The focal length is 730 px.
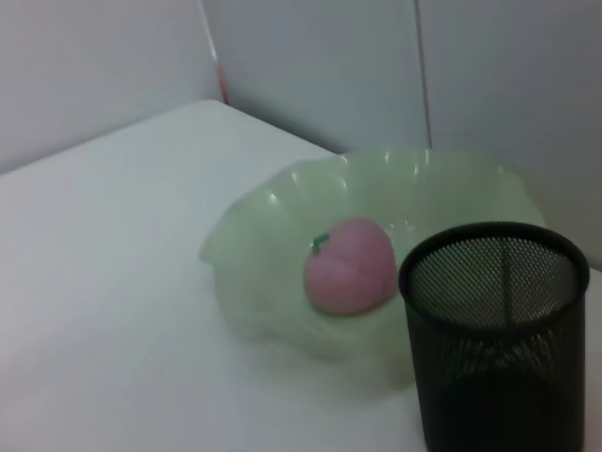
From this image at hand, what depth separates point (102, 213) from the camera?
0.681m

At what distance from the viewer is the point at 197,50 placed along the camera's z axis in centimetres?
87.1

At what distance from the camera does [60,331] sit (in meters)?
0.533

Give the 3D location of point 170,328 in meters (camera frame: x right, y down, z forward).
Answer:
(-0.089, 0.070, 0.509)

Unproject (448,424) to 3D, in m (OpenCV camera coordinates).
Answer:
(0.068, 0.091, 0.340)

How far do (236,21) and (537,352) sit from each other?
1.911 ft

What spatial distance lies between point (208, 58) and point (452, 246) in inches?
23.38

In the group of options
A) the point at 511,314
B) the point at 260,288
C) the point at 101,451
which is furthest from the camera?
the point at 260,288

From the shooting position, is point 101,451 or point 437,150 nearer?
point 101,451

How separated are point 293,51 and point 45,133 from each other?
0.304m

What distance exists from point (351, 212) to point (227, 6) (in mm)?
351

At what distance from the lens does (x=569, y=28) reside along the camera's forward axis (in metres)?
0.409

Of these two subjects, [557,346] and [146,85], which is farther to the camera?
[146,85]

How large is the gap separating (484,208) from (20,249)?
15.69 inches

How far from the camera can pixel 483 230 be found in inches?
14.02

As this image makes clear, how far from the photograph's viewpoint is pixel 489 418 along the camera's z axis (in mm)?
323

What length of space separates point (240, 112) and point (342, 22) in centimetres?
25.3

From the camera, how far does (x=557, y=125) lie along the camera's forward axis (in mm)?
449

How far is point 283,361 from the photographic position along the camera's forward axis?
458mm

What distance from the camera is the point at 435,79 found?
1.741 ft

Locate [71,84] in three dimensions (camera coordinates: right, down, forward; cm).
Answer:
(-25.0, -15.4, 81.4)

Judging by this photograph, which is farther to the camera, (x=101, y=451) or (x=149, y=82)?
(x=149, y=82)

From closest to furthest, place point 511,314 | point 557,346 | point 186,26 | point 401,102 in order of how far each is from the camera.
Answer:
point 557,346 < point 511,314 < point 401,102 < point 186,26
